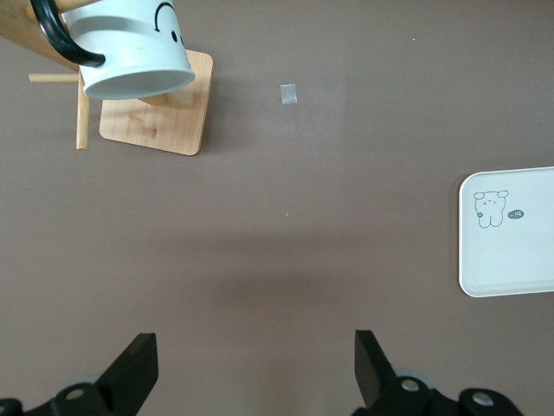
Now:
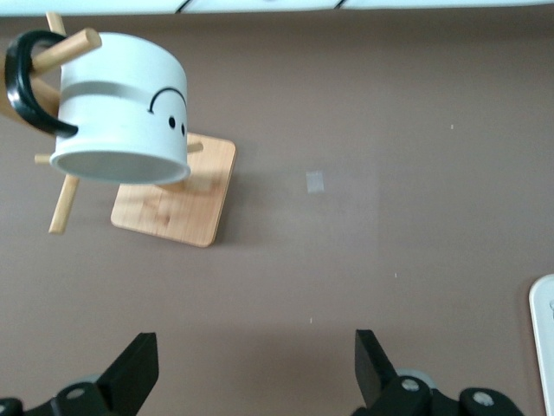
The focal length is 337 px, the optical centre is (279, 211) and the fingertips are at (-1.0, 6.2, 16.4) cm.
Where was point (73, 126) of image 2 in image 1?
[101, 55]
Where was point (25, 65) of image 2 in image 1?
[53, 6]
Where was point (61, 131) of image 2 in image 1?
[91, 61]
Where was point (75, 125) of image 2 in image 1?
[102, 54]
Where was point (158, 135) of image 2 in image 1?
[169, 51]
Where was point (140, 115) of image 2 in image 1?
[151, 35]
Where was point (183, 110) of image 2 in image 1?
[177, 24]
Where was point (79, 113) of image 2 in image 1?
[101, 42]
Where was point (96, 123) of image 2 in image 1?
[118, 50]
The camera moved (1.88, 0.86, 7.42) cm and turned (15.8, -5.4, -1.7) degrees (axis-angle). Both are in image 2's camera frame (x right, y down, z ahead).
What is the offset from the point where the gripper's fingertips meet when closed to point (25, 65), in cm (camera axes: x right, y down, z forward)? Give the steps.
In image 1: (53, 6)
Lens distortion: small
With the camera's turn undone = (53, 6) rotated by (-15.8, 5.4, 1.7) degrees = (122, 119)
Parallax in x = 122 - 25 = 97 px
Pixels from centre = 122 - 279 = -157 px
Depth = (focal length * move right - pixels from centre * move ahead) / parallax = (337 * 1.88 - (-157) * 7.42) / 97 = (633.56 - (-1164.94)) / 97 = 1798.5 / 97 = 18.5 cm
Right of the camera ~ -14.1 cm
Down from the camera ~ -8.1 cm
Offset = (right, down, depth) - fingertips = (-14.1, -8.1, 18.5) - (-1.0, 6.2, 16.4) = (-13.1, -14.3, 2.1) cm
Would closing now pinch that exact spot? no
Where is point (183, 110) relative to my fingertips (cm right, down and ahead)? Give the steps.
In image 1: (177, 24)
Lens distortion: small
With the camera's turn undone = (177, 24) rotated by (-15.8, 5.4, 1.7) degrees = (223, 132)
Parallax in x = 223 - 183 = 40 px
Pixels from centre = 223 - 279 = -56 px
Depth = (focal length * move right - pixels from centre * move ahead) / parallax = (337 * 1.88 - (-56) * 7.42) / 40 = (633.56 - (-415.52)) / 40 = 1049.08 / 40 = 26.2 cm
Right of the camera = (x - centre x) * depth / focal length = (183 - 279) * 26.2 / 337 = -7.5 cm
Down from the camera = (y - centre y) * depth / focal length = (110 - 211) * 26.2 / 337 = -7.9 cm
Offset = (right, down, depth) - fingertips = (-7.5, -7.9, 26.2) - (-1.0, 6.2, 16.4) = (-6.5, -14.1, 9.8) cm
Would closing now pinch that exact spot? no
